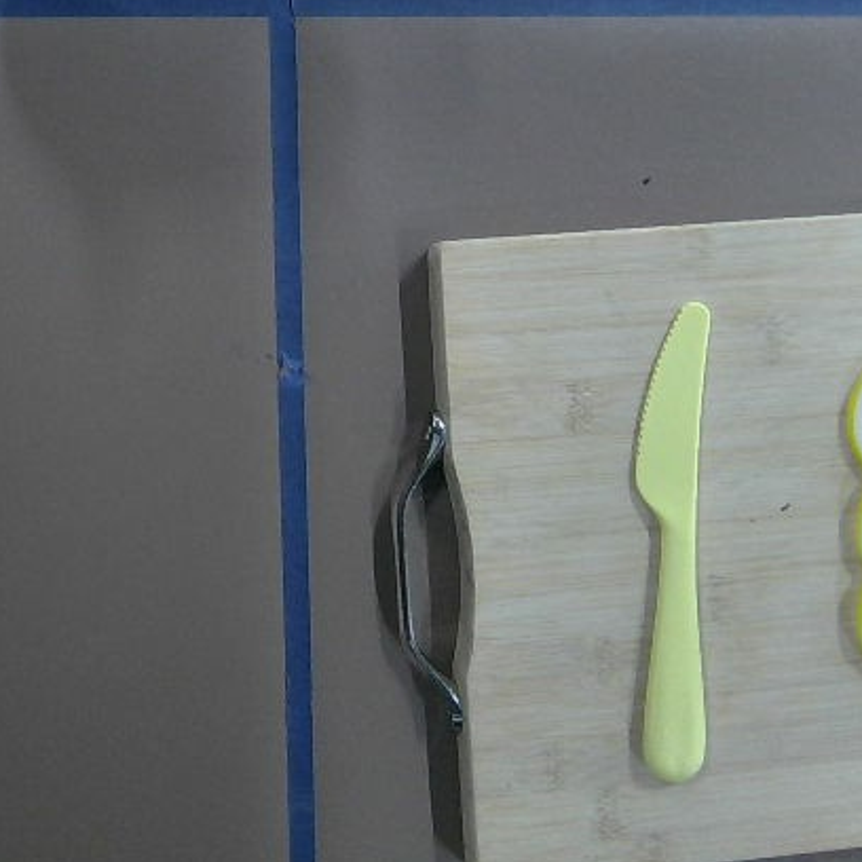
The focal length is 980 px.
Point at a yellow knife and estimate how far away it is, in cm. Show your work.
Position in the image: (670, 537)
Endpoints: (668, 782), (673, 320)
Apparent size = √((673 − 668)² + (782 − 320)²) = 462 px
Physical size ≈ 17.1 cm
Depth = focal length × physical size / apparent size = 980 × 17.1 / 462 = 36.3 cm
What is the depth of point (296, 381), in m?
0.365
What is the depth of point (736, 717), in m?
0.367
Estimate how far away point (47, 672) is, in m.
0.361
